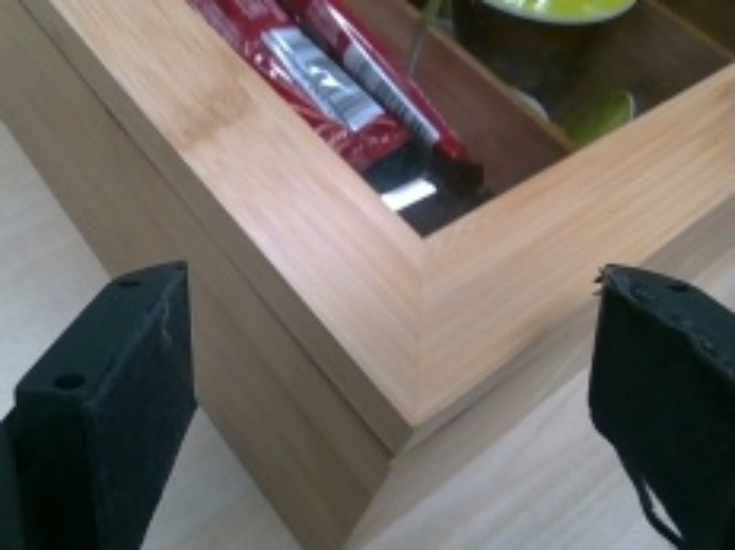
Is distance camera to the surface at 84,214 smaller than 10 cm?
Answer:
No
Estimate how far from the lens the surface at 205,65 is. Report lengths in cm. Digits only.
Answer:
12.9
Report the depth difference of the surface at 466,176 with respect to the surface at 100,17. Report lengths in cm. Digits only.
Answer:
2.3
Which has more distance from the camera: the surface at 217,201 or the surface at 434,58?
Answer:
surface at 434,58
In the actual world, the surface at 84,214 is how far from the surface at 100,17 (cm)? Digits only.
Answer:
7.1
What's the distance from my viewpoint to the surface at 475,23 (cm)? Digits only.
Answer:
18.5
